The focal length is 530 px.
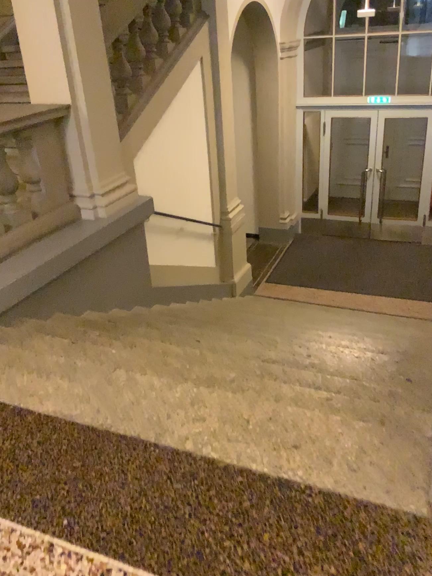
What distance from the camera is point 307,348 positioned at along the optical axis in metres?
3.48

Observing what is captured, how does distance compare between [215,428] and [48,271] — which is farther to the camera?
[48,271]

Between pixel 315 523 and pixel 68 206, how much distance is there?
324cm

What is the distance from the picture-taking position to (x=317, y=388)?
253 cm

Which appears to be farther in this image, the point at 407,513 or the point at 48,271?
the point at 48,271

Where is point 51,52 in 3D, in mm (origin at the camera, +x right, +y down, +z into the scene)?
(-1202, -1718, 3822)

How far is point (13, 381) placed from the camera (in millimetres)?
2351

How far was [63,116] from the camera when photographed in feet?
12.7

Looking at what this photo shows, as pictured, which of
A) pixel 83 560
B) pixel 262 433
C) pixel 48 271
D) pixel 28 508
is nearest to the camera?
pixel 83 560

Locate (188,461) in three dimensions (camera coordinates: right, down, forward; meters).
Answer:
(-0.10, 0.60, 1.87)

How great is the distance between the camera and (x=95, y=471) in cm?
186

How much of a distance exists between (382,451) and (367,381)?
2.98ft

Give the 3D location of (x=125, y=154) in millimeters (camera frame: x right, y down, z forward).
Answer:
(-766, -1135, 4477)

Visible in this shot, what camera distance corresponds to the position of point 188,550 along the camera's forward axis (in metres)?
1.57

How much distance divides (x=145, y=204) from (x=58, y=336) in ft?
6.30

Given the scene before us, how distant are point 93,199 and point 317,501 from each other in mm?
3254

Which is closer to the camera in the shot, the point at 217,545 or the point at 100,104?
the point at 217,545

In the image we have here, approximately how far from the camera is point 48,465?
1.90 m

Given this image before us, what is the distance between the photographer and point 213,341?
3407 mm

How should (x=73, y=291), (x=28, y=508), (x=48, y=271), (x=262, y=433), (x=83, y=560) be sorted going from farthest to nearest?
(x=73, y=291) > (x=48, y=271) > (x=262, y=433) > (x=28, y=508) > (x=83, y=560)

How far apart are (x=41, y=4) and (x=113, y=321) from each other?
230 centimetres

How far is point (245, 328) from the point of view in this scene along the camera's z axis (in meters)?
4.02

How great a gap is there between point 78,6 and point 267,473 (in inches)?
137
